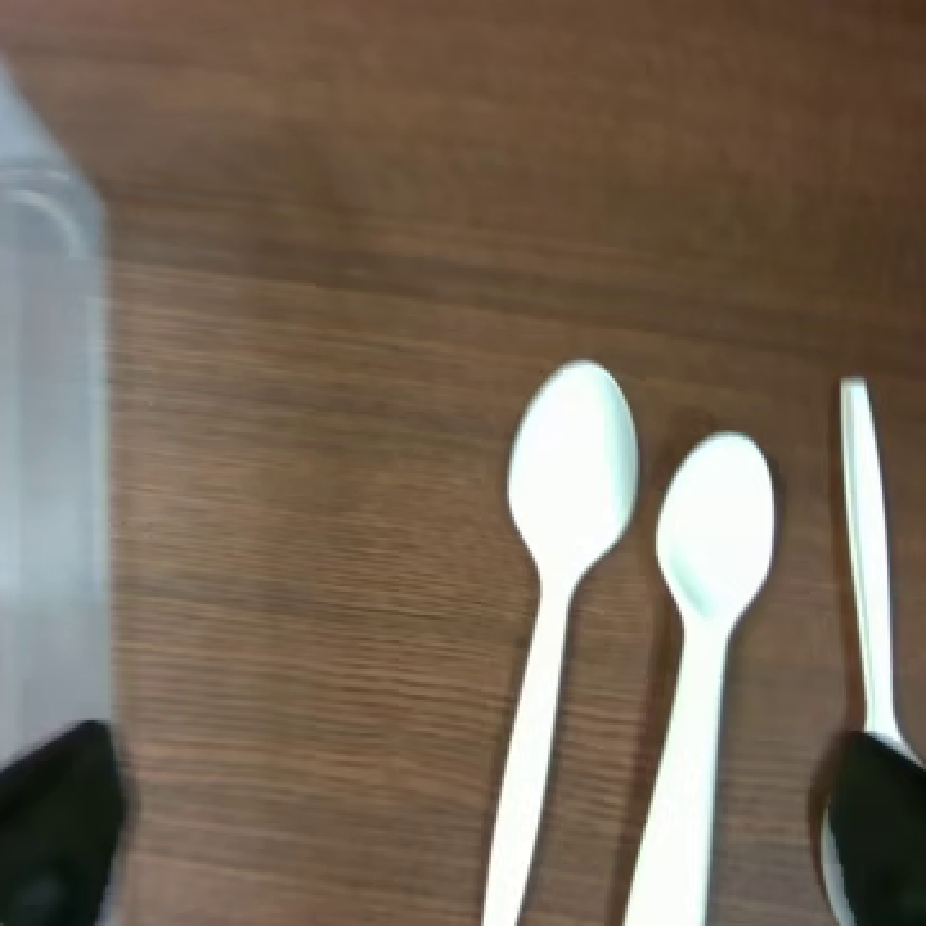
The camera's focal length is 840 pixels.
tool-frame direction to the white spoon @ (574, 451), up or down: down
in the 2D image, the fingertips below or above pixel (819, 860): above
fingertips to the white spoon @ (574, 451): 16.1 centimeters
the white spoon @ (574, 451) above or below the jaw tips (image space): above
